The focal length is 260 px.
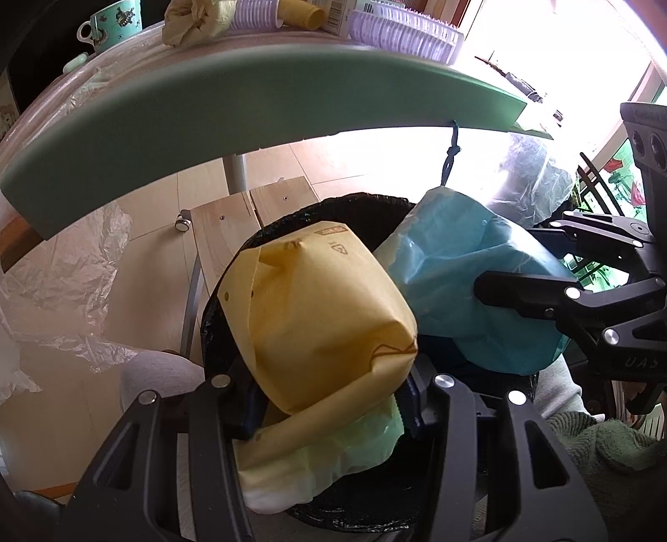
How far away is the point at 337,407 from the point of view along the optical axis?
0.066 meters

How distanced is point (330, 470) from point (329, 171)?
1207 millimetres

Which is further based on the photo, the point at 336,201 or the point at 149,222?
the point at 149,222

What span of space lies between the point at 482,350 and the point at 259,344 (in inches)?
4.77

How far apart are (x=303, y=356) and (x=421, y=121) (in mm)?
120

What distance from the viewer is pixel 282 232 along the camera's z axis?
16.4 centimetres

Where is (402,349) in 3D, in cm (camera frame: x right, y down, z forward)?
(2.1, 2.3, 7.0)

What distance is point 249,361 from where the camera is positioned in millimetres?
72

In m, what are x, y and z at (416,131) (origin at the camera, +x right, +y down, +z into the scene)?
(0.576, -0.954, 1.481)

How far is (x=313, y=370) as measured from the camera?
0.071 metres

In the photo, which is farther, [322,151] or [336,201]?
[322,151]

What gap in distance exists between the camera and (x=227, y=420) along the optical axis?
64mm

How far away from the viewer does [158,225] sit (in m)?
0.859

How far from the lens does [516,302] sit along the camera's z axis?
93 mm

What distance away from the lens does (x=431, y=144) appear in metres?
1.440

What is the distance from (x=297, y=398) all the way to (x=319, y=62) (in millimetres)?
109

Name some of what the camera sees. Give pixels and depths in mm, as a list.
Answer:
- crumpled yellow paper bag (321, 316): 70 mm
- blue bag (467, 283): 112 mm
